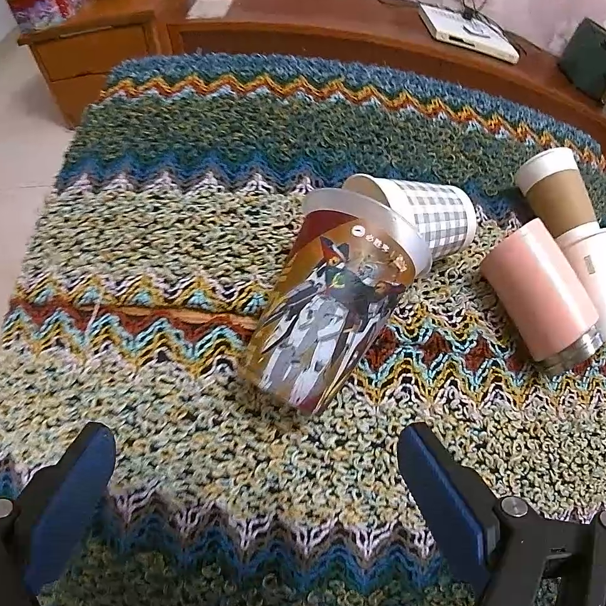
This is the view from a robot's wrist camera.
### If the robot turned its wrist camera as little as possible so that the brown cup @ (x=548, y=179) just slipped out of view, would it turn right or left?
left

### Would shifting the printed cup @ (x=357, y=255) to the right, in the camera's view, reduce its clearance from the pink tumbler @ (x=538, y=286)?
yes

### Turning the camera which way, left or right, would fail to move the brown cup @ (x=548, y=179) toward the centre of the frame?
left

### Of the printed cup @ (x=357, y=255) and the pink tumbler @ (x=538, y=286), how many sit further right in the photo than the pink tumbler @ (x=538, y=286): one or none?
none

